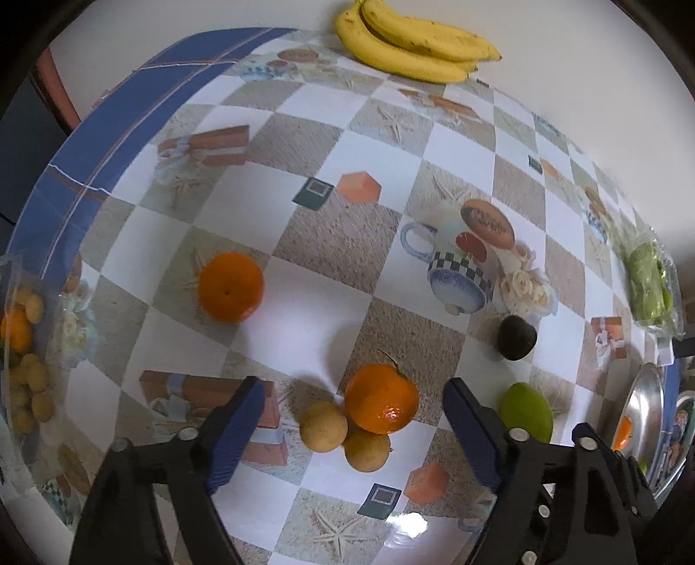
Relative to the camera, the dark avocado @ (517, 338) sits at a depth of 5.7 in.
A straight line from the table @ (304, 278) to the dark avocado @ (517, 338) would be 5.4 in long.
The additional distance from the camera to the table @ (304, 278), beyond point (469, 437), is 2.8 in.
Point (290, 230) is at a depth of 6.3 in.
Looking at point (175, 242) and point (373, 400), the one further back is point (175, 242).
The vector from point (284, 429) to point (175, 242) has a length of 5.5 in.
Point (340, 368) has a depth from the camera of 5.8 in.
